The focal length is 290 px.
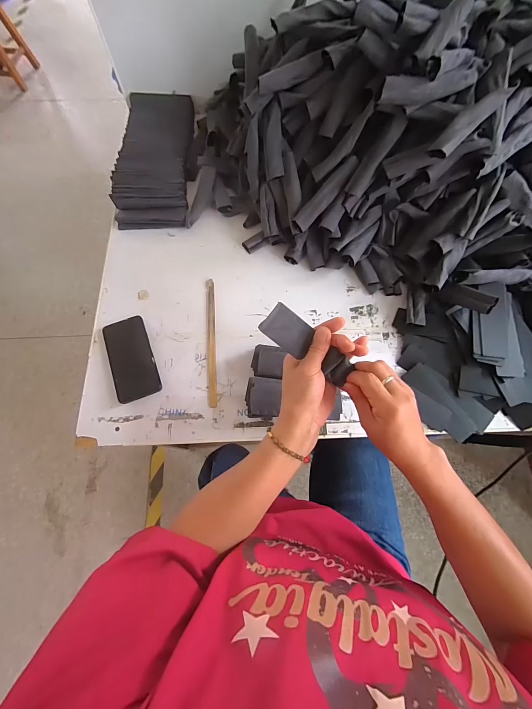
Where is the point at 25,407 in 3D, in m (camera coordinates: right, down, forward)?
(-1.081, 0.240, 1.313)

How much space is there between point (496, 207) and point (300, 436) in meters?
0.570

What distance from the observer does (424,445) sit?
342 millimetres

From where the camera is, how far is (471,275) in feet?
1.775

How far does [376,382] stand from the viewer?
0.329 metres

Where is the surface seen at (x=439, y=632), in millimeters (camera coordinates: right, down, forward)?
(156, 250, 263)

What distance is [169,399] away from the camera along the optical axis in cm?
53.9

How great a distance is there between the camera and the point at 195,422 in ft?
1.728

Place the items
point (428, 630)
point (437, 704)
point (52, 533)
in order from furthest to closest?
point (52, 533)
point (428, 630)
point (437, 704)

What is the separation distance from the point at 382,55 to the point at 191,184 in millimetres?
459

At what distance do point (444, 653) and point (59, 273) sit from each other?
1.891 metres

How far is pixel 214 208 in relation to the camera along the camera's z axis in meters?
0.671

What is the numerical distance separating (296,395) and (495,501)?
4.602 feet

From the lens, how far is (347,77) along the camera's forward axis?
1.619 ft

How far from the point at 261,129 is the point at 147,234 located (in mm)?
323

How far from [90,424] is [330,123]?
27.23 inches

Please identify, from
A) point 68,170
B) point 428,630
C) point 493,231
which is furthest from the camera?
point 68,170

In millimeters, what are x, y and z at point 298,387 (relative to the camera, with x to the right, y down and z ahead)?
(38, 39, 345)

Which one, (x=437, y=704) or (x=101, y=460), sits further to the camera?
(x=101, y=460)

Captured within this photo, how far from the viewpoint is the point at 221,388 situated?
0.548m

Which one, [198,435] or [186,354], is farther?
[186,354]

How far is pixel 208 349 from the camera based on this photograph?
1.884ft

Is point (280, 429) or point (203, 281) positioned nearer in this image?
point (280, 429)
